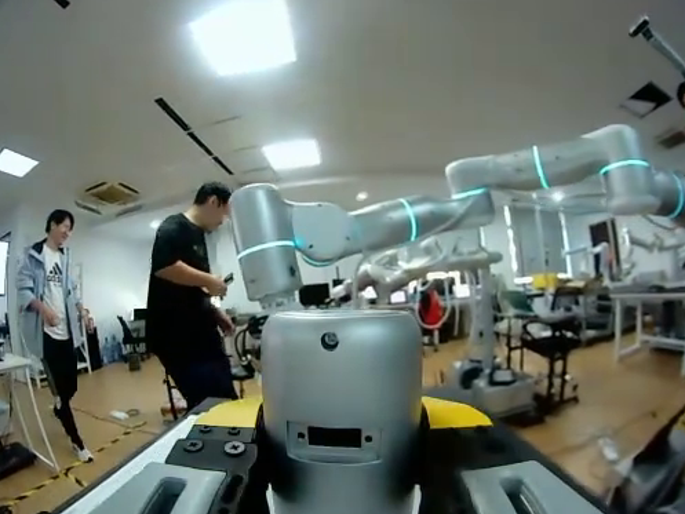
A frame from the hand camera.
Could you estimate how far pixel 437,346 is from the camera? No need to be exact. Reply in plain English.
From the lens, pixel 437,346 is about 171 in away.
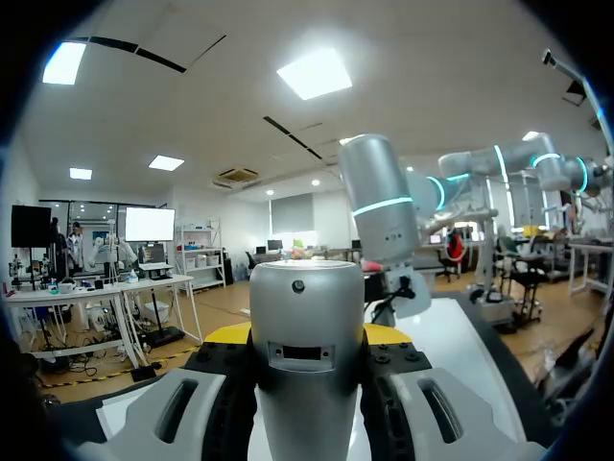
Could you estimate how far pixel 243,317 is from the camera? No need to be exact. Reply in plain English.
From the lens, pixel 243,317 is about 104 in away.
